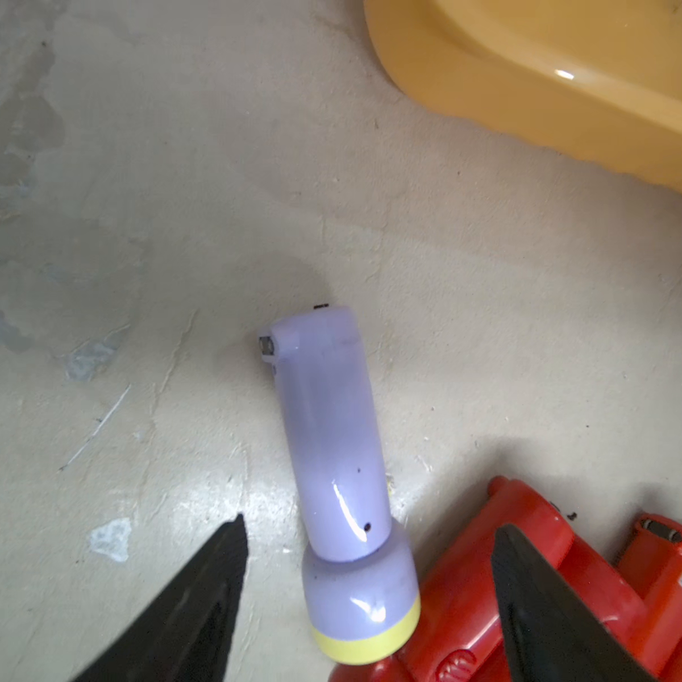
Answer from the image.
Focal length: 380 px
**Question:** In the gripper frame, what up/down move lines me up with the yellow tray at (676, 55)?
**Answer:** Up by 4.7 in

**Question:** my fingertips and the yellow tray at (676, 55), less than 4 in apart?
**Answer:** No

